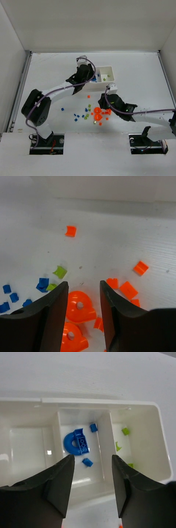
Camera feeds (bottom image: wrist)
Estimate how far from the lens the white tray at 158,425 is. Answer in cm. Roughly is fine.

Around 25 cm

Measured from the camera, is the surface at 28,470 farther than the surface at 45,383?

No

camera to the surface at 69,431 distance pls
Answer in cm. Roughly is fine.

Around 28 cm

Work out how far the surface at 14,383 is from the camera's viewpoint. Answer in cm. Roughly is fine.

Around 27 cm

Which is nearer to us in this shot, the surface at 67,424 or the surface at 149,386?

The surface at 67,424

